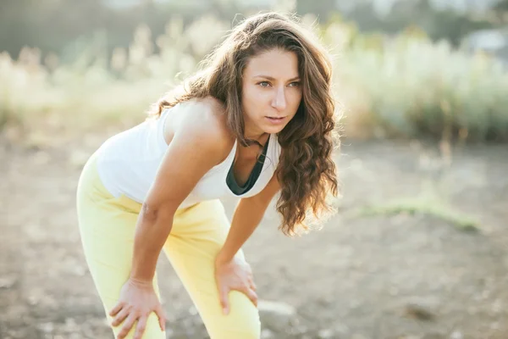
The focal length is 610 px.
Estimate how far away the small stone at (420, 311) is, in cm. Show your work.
Edges: (405, 313), (435, 313)
Actual span ≈ 16.6 cm
Apparent span = 435 - 405 = 30 px
Distance = focal length · actual span / apparent span = 610 · 16.6 / 30 = 337.5 cm
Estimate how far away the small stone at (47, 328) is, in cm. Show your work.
Edges: (38, 327), (54, 327)
Actual span ≈ 7.8 cm
Apparent span = 54 - 38 = 16 px
Distance = focal length · actual span / apparent span = 610 · 7.8 / 16 = 297.4 cm
